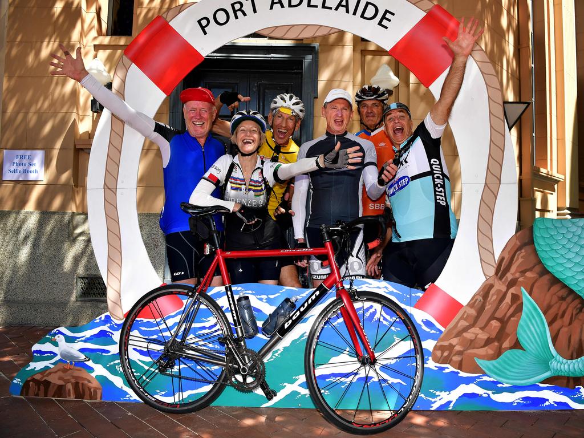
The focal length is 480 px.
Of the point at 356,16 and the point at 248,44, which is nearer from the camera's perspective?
the point at 356,16

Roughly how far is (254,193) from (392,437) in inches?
66.9

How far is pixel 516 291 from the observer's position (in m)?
3.04

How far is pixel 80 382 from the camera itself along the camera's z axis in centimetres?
315

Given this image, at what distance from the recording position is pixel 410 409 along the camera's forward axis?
2900 millimetres

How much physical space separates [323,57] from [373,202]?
3.18 metres

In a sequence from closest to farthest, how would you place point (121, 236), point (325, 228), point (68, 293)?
point (325, 228) → point (121, 236) → point (68, 293)

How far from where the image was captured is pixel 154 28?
128 inches

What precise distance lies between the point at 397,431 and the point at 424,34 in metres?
2.46

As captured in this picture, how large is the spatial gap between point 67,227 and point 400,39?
4.67 metres

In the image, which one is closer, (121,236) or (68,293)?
(121,236)

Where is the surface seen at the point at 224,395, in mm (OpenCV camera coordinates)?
(-428, 1128, 3057)

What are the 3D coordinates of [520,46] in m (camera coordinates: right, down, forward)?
(3.15, -2.37, 6.57)

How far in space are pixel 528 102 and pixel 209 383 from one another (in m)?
3.20

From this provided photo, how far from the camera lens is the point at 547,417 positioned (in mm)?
2953

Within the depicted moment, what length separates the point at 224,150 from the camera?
3480 millimetres

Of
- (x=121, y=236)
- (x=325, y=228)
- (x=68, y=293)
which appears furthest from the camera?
(x=68, y=293)

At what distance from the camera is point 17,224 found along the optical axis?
5.95 meters

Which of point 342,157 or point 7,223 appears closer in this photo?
point 342,157

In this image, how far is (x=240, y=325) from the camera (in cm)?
286

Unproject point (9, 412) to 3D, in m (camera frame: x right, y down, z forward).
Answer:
(-1.73, 1.19, 2.94)

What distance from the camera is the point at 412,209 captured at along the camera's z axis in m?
3.19

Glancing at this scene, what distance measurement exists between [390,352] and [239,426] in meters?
1.02
